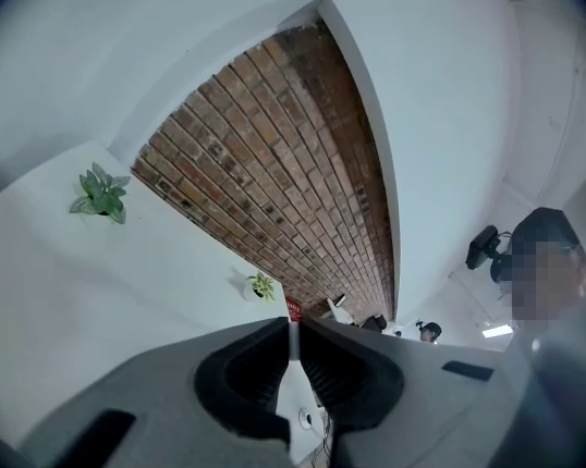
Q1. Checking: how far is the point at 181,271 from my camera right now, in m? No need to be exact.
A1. 0.30 m

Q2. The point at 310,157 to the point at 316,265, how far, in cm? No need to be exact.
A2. 68 cm

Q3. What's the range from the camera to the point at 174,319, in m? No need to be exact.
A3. 0.23 m

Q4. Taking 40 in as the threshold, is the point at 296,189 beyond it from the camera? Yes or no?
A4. no

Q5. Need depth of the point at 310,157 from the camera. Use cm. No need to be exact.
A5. 61 cm

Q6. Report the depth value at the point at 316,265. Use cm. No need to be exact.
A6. 106 cm

